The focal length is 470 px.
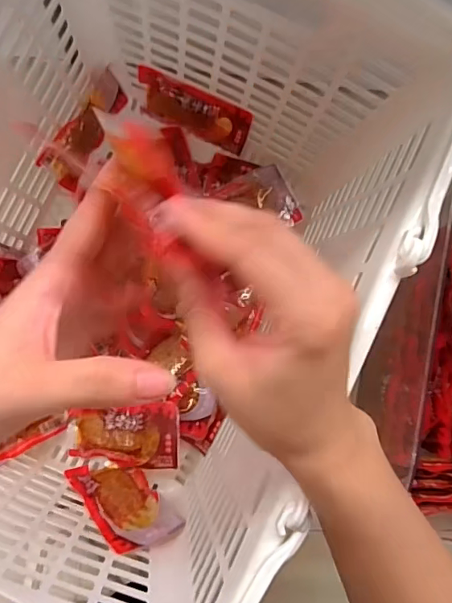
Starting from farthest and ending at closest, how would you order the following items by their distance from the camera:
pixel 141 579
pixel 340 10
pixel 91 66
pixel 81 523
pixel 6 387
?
pixel 91 66
pixel 81 523
pixel 141 579
pixel 340 10
pixel 6 387

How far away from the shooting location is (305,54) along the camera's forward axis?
0.34 metres

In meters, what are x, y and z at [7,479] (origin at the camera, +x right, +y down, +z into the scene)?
(-0.181, 0.148, 0.388)

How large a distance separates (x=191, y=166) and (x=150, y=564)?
1.164 feet

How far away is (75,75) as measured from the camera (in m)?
0.40

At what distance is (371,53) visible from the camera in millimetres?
312

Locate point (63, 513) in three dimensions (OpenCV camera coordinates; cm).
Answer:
(-13.1, 17.1, 37.7)

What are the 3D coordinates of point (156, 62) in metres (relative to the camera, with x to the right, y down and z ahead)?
(-0.061, -0.209, 0.409)

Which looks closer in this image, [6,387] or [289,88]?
[6,387]

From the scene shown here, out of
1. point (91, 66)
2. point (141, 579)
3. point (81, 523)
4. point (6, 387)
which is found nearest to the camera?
point (6, 387)

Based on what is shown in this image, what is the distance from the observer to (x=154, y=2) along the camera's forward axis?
344 millimetres

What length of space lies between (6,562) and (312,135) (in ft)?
1.32

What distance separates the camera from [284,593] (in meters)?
0.53

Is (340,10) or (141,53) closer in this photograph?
(340,10)

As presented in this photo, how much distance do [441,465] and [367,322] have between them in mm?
235

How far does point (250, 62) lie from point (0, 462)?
386mm

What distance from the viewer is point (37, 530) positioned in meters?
0.35

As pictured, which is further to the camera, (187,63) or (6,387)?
(187,63)

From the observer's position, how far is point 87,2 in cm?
37.0

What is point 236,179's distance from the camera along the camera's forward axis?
1.539ft

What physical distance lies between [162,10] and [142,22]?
0.03 metres

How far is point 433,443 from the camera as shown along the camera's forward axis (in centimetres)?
44.0

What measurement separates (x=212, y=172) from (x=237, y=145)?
0.04 metres
